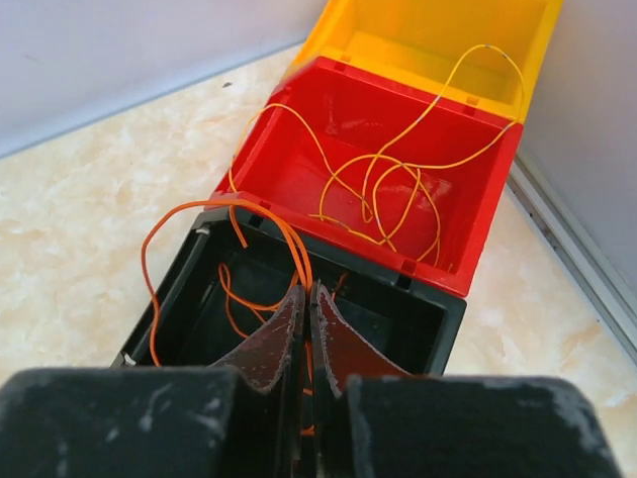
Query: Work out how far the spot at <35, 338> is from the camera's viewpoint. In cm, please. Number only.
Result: 28.4
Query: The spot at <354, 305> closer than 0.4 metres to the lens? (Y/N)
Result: Y
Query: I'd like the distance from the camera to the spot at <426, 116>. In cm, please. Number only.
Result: 26.5
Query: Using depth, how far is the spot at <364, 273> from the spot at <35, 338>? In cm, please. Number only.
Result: 24.6
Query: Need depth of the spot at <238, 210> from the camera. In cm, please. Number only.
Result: 23.2
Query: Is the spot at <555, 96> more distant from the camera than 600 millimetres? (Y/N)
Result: N
